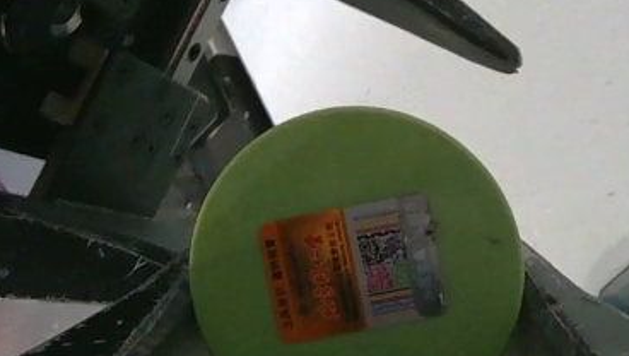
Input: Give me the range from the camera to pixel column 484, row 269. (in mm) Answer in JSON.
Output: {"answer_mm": 104}
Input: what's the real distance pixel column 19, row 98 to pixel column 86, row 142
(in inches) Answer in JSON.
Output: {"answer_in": 0.7}
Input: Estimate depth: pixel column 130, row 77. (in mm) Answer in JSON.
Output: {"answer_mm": 186}
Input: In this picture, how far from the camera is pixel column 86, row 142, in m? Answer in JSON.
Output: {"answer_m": 0.183}
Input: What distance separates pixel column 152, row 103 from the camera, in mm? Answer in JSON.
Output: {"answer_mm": 197}
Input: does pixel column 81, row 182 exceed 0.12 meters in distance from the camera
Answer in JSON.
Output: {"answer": true}
